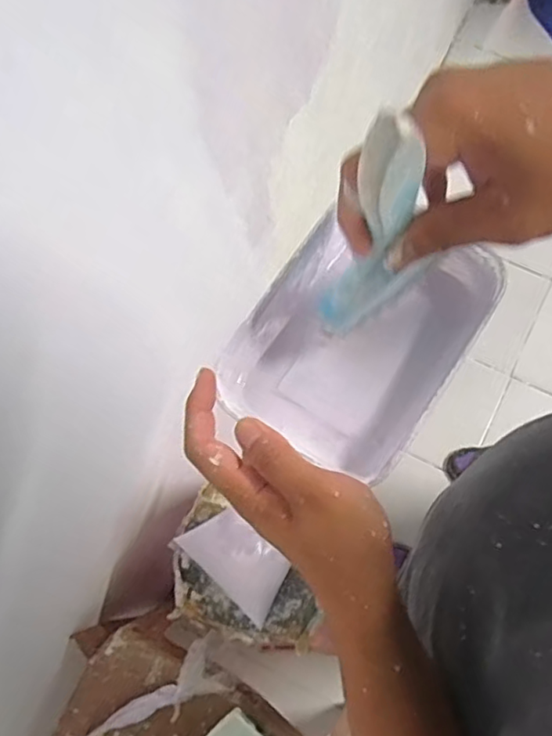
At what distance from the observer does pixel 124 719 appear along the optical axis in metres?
0.941

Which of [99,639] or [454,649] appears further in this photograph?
[99,639]

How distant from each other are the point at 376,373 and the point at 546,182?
0.541ft

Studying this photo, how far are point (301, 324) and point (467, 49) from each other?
5.416 feet

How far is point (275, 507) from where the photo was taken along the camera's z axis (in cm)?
31.7

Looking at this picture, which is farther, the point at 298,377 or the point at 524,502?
the point at 298,377

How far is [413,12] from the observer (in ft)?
5.912

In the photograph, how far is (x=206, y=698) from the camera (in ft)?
2.989

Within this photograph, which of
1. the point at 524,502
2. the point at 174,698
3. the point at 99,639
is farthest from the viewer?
the point at 99,639

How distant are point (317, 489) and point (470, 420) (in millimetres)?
1216

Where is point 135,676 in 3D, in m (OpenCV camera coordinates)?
(-0.215, 0.490, 0.958)

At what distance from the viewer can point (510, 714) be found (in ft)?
0.826

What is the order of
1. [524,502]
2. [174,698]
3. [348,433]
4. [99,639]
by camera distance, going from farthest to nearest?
[99,639], [174,698], [348,433], [524,502]

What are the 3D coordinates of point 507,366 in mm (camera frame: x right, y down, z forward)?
(562, 3, 1429)

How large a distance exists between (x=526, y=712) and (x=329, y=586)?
0.113 meters

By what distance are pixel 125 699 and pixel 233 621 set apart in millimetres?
228

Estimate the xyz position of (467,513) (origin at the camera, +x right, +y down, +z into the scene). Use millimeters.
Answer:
(120, 91, 364)

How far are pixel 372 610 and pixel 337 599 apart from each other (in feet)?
0.063

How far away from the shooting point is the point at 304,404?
38.0 centimetres

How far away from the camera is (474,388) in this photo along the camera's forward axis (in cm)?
143.7

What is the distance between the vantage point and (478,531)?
341 millimetres

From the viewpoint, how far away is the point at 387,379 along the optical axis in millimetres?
386
